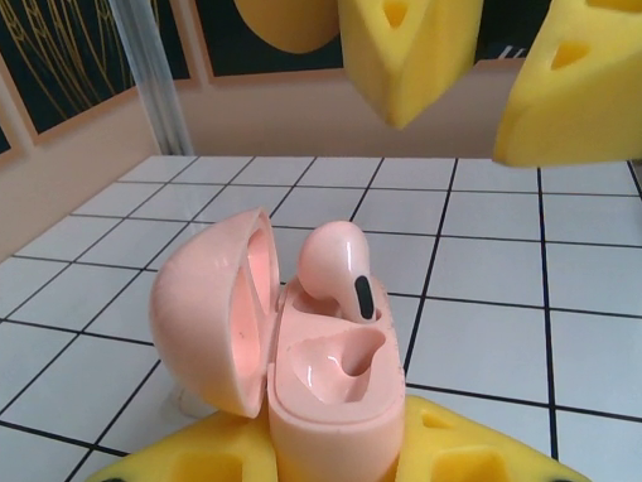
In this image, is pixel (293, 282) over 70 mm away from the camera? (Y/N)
Y
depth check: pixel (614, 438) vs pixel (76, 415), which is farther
Farther: pixel (76, 415)
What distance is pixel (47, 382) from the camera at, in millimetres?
About 411 mm from the camera.
